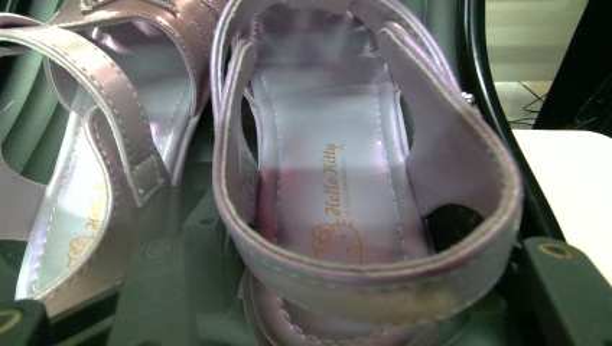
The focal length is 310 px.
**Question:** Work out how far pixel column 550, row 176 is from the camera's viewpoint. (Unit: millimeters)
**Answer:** Roughly 328 mm

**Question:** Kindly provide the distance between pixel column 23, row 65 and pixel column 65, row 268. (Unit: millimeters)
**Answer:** Roughly 136 mm

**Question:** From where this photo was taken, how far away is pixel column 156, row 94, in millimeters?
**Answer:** Roughly 143 mm

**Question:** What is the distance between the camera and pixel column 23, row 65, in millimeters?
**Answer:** Roughly 176 mm

